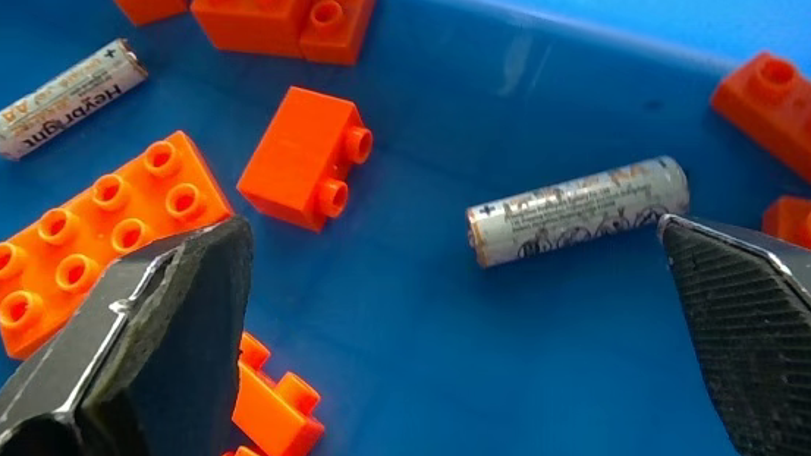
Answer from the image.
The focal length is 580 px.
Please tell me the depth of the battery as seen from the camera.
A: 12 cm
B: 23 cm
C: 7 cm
A

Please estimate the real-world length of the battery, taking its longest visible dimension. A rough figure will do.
5 cm

